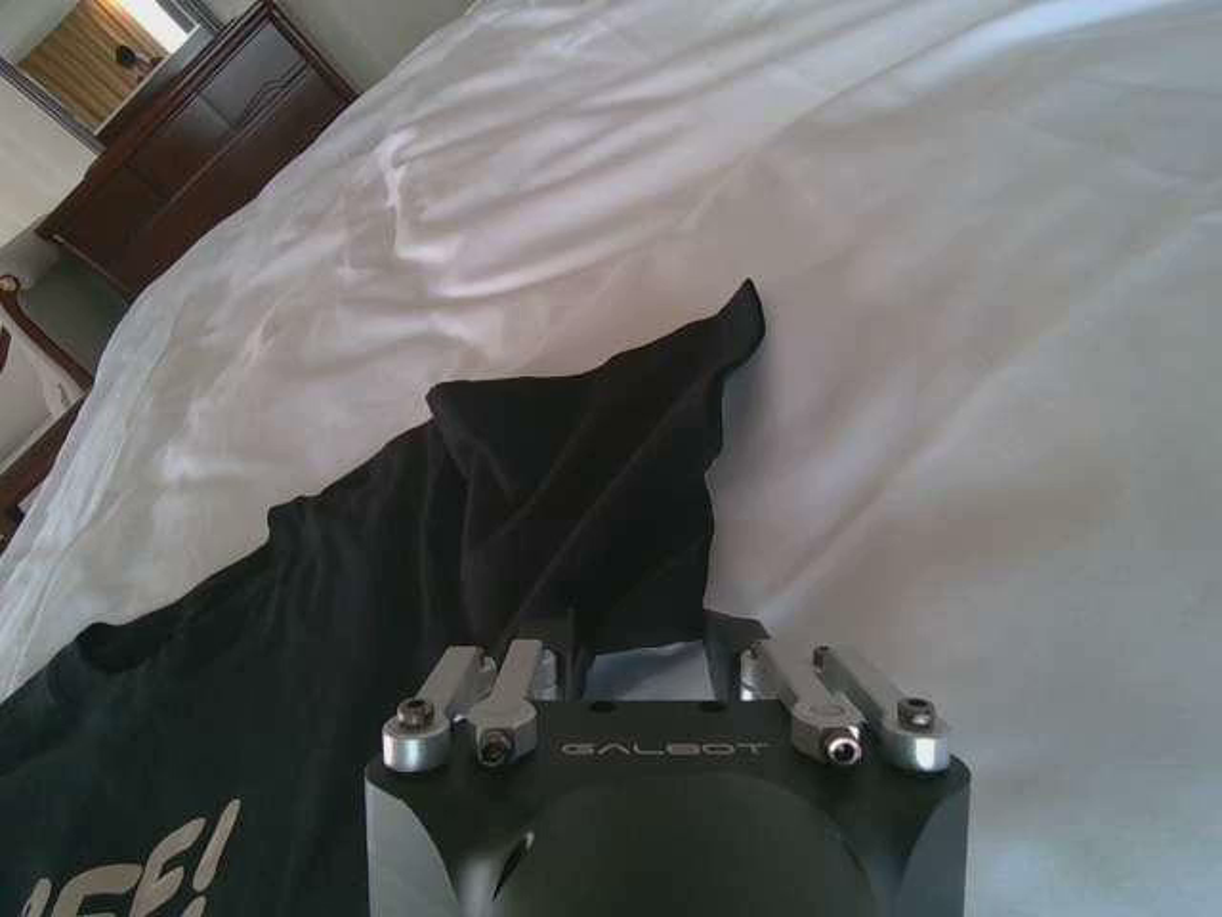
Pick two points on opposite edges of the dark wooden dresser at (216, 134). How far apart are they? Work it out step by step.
True span ≈ 113.2 cm
Edge pixels: (88, 261), (309, 44)
Span in the image = √((309 - 88)² + (261 - 44)²) = 310 px
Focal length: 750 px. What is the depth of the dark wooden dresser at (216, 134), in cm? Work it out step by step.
Depth = focal length × true span / span in the image = 750 × 113.2 / 310 = 273.9 cm
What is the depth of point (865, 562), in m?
0.199
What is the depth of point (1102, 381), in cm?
18.3
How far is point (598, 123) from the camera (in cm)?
50.8
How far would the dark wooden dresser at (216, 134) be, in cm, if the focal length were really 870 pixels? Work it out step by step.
Depth = focal length × true span / span in the image = 870 × 113.2 / 310 = 317.7 cm
